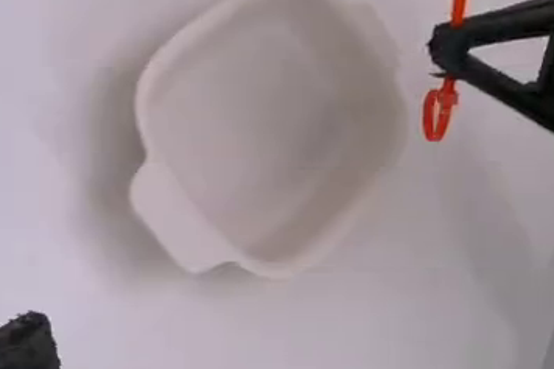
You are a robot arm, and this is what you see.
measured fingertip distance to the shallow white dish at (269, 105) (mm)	315
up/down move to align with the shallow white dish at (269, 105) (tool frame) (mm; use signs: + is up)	-94
